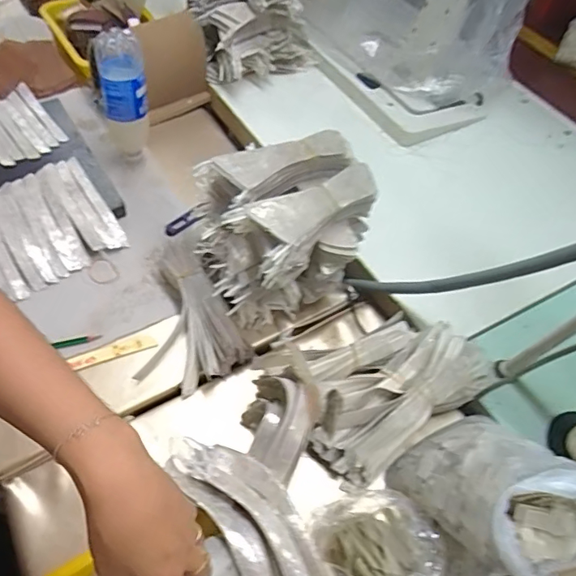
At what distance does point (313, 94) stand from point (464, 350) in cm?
57.9

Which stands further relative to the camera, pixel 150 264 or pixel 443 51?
pixel 443 51

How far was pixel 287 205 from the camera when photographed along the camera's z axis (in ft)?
1.84

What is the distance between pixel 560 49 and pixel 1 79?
238.6 centimetres

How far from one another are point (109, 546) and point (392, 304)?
485 millimetres

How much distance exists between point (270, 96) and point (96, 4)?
41.2 cm

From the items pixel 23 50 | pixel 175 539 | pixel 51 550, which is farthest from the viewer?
pixel 23 50

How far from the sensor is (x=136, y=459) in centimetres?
30.7

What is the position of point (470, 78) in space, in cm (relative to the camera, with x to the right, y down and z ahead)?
(30.8, -35.9, 92.9)

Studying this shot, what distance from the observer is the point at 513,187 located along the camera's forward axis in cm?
92.1

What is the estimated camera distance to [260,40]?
0.88m

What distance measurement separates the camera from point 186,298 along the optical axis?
627mm

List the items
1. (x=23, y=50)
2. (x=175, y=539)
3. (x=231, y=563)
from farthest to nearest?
(x=23, y=50) > (x=231, y=563) > (x=175, y=539)

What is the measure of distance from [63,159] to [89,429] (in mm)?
597

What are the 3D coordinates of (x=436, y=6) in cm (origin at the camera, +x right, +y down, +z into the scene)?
(23.8, -46.1, 88.8)

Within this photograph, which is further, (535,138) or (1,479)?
(535,138)

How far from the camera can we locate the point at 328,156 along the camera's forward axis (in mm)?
614

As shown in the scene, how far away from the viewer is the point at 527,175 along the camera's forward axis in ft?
3.03

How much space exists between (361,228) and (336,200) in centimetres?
8.7

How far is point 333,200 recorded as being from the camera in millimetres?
575

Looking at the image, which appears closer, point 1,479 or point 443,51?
point 1,479

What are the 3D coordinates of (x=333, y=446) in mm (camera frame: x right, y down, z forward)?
(48, 179, 552)

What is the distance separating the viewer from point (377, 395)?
0.57m
